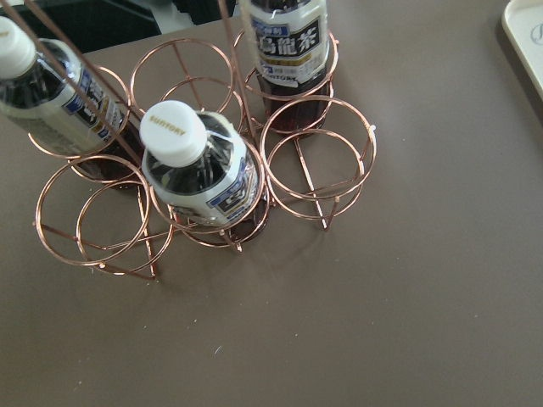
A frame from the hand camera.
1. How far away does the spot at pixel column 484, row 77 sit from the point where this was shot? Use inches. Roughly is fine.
17 inches.
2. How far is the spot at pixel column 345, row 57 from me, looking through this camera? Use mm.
The camera is 450 millimetres from the spot at pixel column 345, row 57.
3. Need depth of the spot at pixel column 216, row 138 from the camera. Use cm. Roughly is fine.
I'd say 22 centimetres.
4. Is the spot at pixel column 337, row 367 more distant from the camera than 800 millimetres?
nope
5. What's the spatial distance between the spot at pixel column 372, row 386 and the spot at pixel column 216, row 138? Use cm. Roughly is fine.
It's about 27 centimetres.
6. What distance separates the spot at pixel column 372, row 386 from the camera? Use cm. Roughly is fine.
The depth is 35 centimetres.
